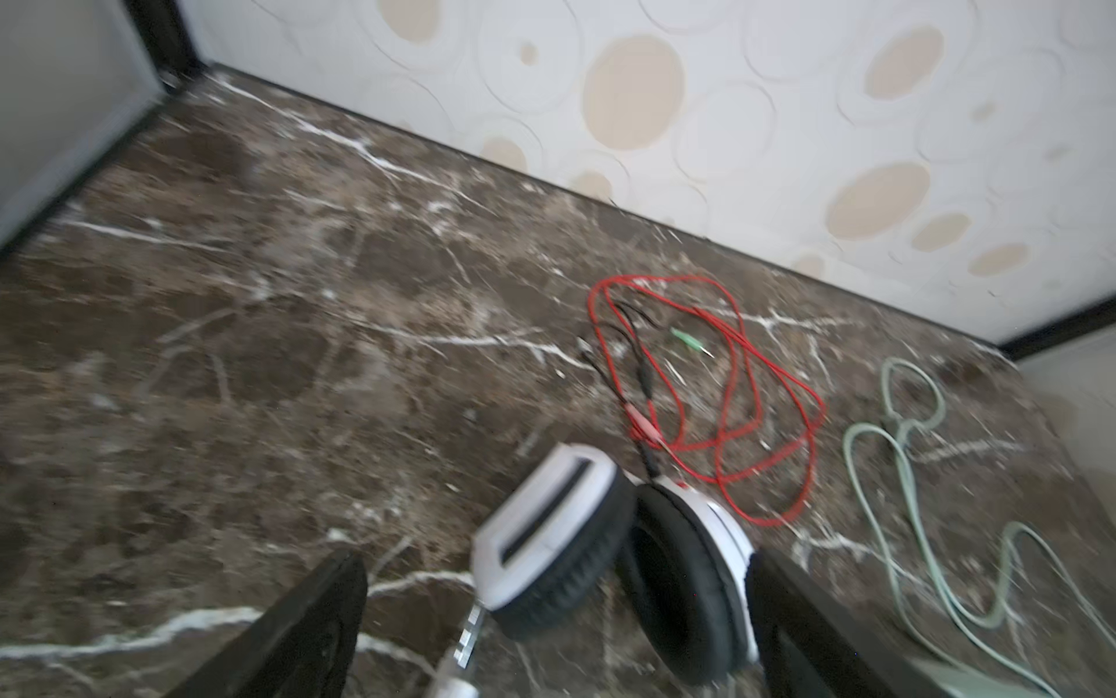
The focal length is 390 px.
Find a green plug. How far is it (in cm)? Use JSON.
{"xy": [691, 340], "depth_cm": 39.3}
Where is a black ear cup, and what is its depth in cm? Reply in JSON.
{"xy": [555, 592], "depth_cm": 17.4}
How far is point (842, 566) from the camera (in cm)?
33.1
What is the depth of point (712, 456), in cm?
34.1
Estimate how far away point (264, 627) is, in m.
0.075
